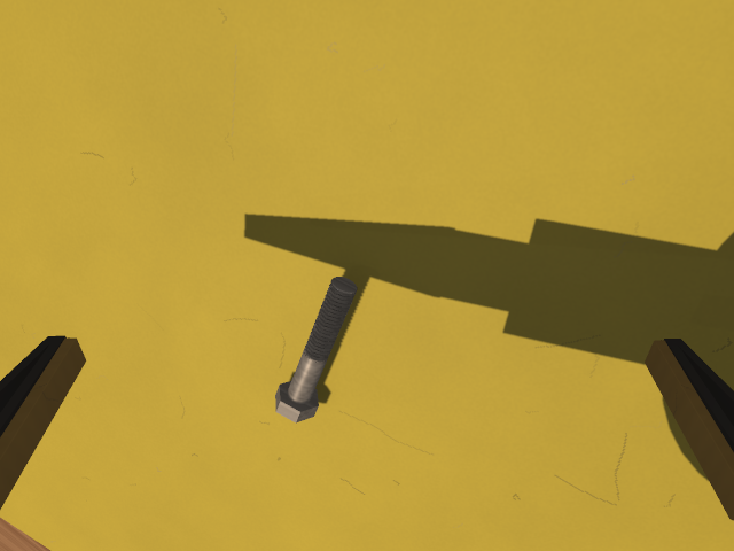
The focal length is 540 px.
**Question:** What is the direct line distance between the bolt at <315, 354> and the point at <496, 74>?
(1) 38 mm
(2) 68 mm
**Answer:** (2) 68 mm

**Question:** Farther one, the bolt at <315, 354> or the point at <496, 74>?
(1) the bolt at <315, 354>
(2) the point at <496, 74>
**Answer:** (1) the bolt at <315, 354>

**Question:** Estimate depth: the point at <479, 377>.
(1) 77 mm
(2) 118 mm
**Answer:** (2) 118 mm

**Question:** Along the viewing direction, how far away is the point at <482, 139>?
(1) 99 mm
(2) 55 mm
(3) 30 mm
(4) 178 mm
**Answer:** (1) 99 mm

